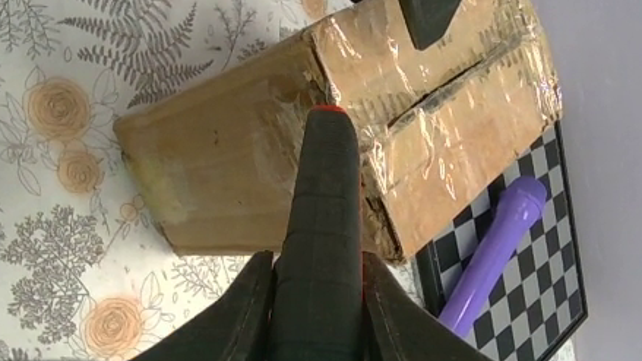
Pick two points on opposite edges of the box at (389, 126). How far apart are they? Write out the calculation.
Actual span ~ 27.0 cm
Endpoints: (165, 236), (547, 49)
Span in pixels = sqrt((547 - 165)**2 + (236 - 49)**2) = 425 px
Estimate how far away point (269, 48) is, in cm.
23.8
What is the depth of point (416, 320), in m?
0.10
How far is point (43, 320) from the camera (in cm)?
35.4
